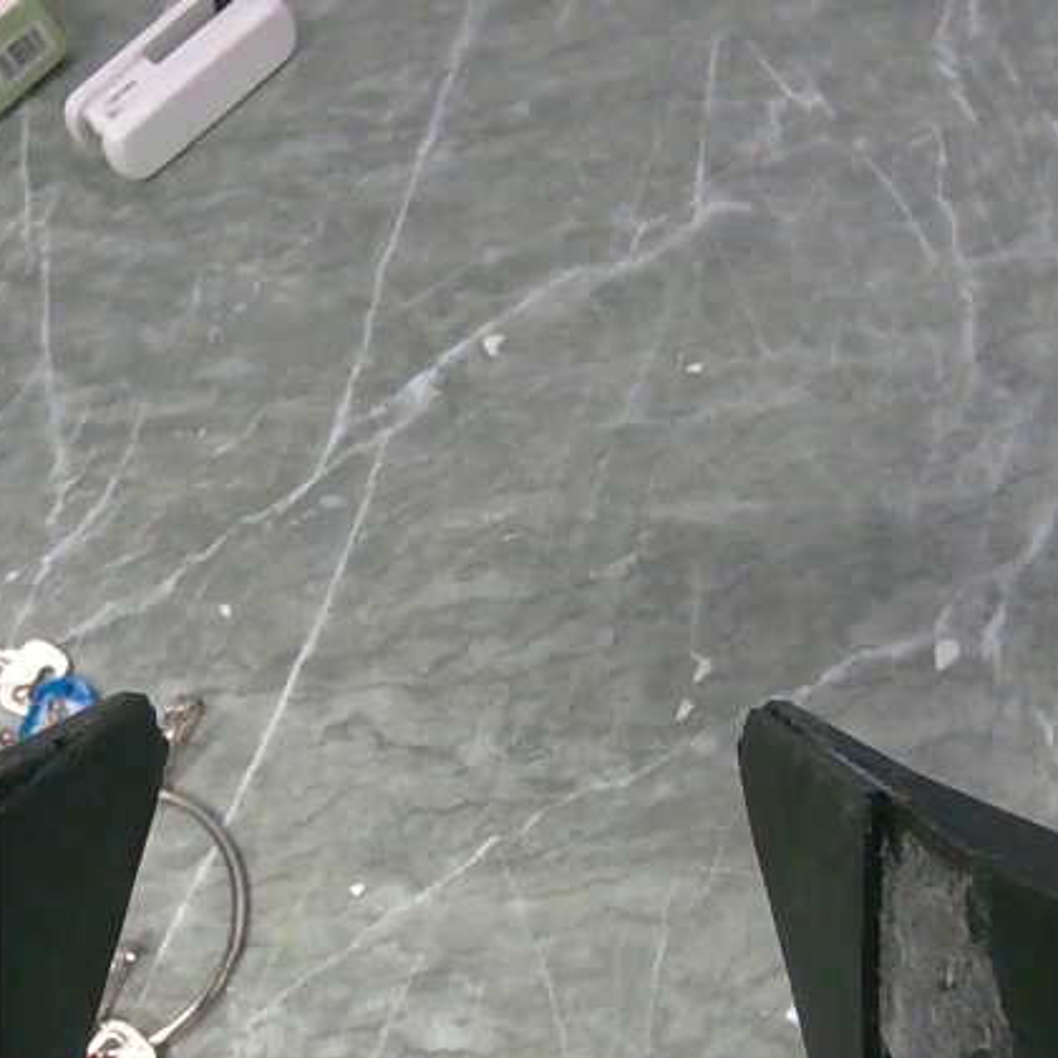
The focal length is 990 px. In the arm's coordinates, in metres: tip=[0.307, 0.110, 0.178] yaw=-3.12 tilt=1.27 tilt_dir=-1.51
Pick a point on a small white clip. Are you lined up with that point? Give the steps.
Small white clip: pixel (175, 81)
Spot straight below the gripper: (546, 859)
Offset right in the image ≈ -0.144 m
Offset up in the image ≈ 0.312 m
Image right, in the arm's axes = (cos(yaw), sin(yaw)) = (cos(-3.12), sin(-3.12)) = (-1.000, -0.022)
Image up, in the arm's axes = (-sin(yaw), cos(yaw)) = (0.022, -1.000)
Move = offset right · image right + offset up · image up = -0.144 · (-1.000, -0.022) + 0.312 · (0.022, -1.000) = (0.151, -0.309) m
Goal = tip + move = (0.307, 0.110) + (0.151, -0.309) = (0.458, -0.199) m
Distance to move = √(0.151² + (-0.309)²) = 0.344 m
Lined up (within 0.02 m)? 0.344 ≥ 0.02, so no
